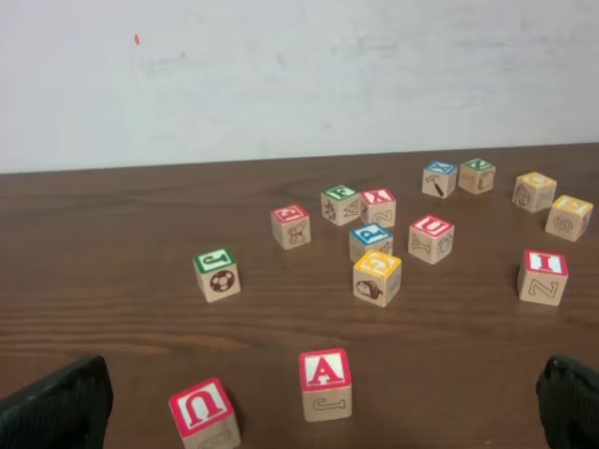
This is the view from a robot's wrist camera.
Question: distance camera the point at x=28, y=162
Answer: It's 63.7 centimetres away.

Question: Between the point at x=365, y=328 and the point at x=63, y=58, what's the distance?
Answer: Approximately 51.0 centimetres.

Question: In terms of distance from the camera, does the point at x=383, y=251 exceed the point at x=480, y=416? True or false?
Answer: true

Question: From this vantage point, how far off is the point at x=365, y=328?
Answer: 33.2 centimetres or so.

